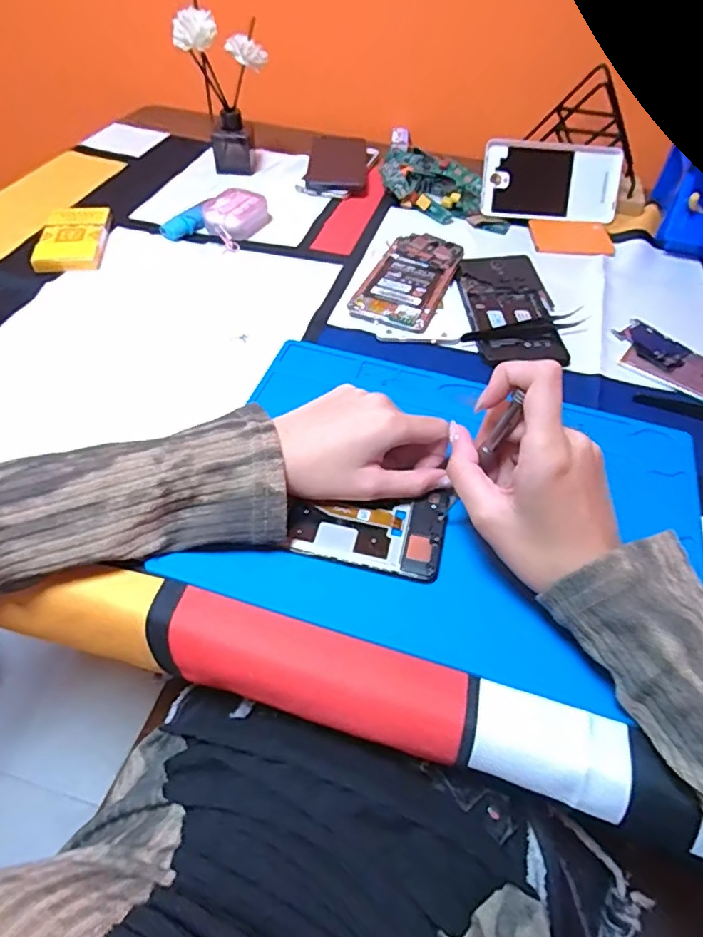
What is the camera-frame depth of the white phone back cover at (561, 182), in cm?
60.6
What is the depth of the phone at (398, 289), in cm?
51.3
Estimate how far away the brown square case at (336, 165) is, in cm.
65.9
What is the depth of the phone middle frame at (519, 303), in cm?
49.6
